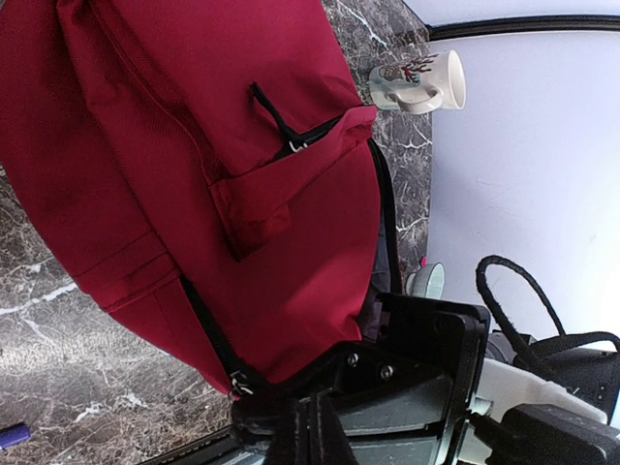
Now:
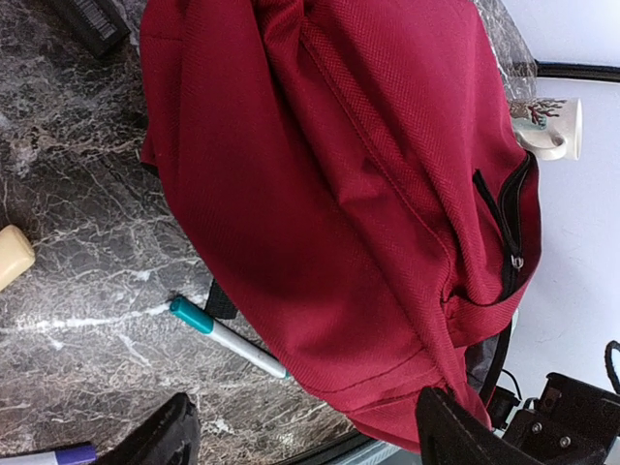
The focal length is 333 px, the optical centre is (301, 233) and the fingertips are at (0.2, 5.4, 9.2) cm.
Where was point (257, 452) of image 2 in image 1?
[179, 426]
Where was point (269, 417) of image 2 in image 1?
[179, 389]
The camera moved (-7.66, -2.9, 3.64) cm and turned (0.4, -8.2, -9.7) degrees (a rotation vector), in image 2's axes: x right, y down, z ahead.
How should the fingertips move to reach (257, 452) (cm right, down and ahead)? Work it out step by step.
Match in image 1: (179, 426)
Lens distortion: too large to triangulate
Depth ≈ 27.6 cm
Right of the camera ≈ -4.4 cm
Down from the camera ≈ 21.5 cm
From the fingertips = (right, down, depth) - fingertips = (-4.4, 21.5, 27.6) - (0.2, 5.4, 9.2) = (-4.6, 16.1, 18.4) cm
Between the fingers? no
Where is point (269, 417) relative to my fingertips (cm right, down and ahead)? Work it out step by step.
Match in image 1: (179, 389)
Lens distortion: too large to triangulate
Depth ≈ 27.4 cm
Right of the camera ≈ -2.9 cm
Down from the camera ≈ 16.9 cm
From the fingertips = (right, down, depth) - fingertips = (-2.9, 16.9, 27.4) - (0.2, 5.4, 9.2) = (-3.1, 11.5, 18.2) cm
Between the fingers? no
